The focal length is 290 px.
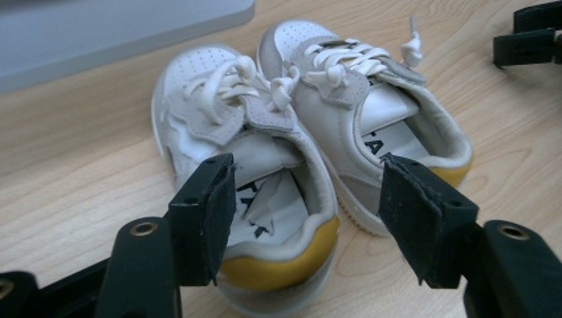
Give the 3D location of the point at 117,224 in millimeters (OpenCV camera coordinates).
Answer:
(-88, 36, 155)

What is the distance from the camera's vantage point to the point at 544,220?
0.592ft

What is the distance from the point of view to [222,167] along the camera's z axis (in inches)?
3.41

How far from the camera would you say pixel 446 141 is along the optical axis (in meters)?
0.138

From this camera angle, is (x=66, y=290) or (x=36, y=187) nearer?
(x=66, y=290)

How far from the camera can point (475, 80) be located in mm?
236

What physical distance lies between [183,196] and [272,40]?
136 millimetres

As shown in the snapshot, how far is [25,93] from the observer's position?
0.187m

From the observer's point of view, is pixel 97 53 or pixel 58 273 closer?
pixel 58 273

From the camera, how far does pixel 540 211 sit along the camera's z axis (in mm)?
183

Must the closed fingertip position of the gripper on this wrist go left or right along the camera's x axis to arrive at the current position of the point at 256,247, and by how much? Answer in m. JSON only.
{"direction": "left", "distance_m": 0.018}

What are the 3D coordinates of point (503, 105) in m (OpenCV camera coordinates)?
(0.177, -0.042, 0.225)

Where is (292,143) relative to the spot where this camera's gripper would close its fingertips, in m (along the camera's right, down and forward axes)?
(-0.005, -0.013, 0.011)

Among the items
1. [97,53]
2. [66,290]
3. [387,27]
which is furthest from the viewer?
[387,27]

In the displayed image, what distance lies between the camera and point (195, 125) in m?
0.121

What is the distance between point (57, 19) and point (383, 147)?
0.805ft

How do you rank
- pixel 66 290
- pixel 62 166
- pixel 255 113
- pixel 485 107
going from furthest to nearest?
pixel 485 107 > pixel 62 166 > pixel 255 113 > pixel 66 290

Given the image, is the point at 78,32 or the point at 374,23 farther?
the point at 374,23

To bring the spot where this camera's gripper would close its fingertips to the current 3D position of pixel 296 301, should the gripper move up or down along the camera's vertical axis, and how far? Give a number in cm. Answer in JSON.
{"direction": "down", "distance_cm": 5.9}

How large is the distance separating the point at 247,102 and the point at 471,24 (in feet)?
0.884

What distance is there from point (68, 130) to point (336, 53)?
0.551 feet

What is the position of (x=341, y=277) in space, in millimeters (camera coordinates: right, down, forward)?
(33, 63, 151)

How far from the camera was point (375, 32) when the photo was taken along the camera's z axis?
25.1 centimetres

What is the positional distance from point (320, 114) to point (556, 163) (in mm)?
190

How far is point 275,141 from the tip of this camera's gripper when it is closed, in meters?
0.023

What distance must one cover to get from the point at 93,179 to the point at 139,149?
3.0 centimetres

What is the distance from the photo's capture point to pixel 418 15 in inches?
10.62
